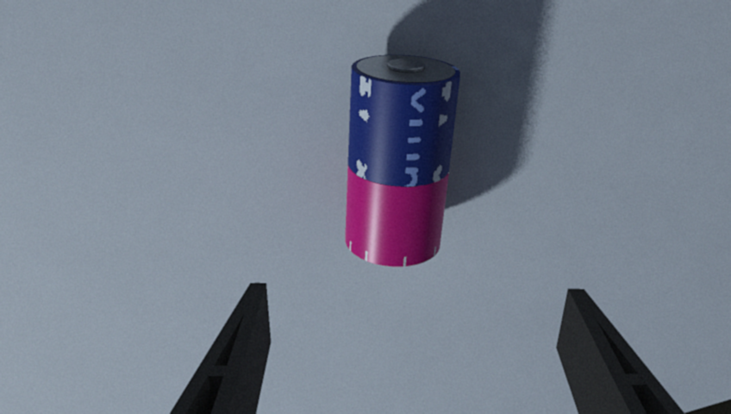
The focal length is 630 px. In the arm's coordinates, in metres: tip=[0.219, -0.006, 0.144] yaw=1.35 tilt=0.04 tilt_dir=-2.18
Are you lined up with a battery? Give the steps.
Battery: pixel (399, 157)
Going straight down, the gripper lands at: (411, 204)
Gap right in the image ≈ -0.004 m
Gap up in the image ≈ 0.016 m
Image right, in the arm's axes = (cos(yaw), sin(yaw)) = (cos(1.35), sin(1.35)) = (0.219, 0.976)
Image up, in the arm's axes = (-sin(yaw), cos(yaw)) = (-0.976, 0.219)
Move = gap right × image right + gap up × image up = -0.004 × (0.219, 0.976) + 0.016 × (-0.976, 0.219) = (-0.016, 0.000) m
New position = tip + move = (0.219, -0.006) + (-0.016, 0.000) = (0.203, -0.006) m
Length of the move = √((-0.016)² + 0.000²) = 0.016 m
Lined up (within 0.02 m)? 0.016 < 0.02, so yes
